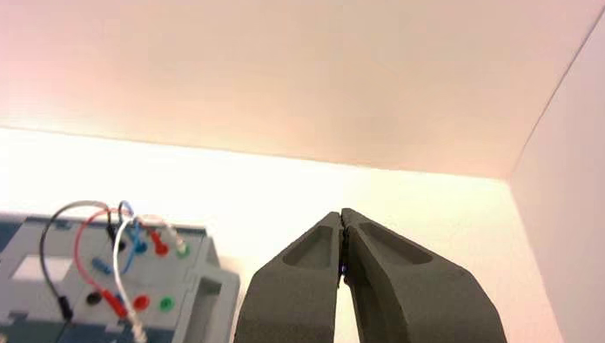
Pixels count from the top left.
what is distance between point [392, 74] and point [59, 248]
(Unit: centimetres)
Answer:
approximately 43 centimetres
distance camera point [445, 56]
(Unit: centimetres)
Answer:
approximately 45 centimetres
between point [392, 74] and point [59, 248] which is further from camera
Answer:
point [392, 74]
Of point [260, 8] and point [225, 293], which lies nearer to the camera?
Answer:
point [225, 293]
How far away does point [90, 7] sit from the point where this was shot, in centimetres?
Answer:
approximately 47 centimetres
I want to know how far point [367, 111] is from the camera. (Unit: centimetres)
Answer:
approximately 52 centimetres
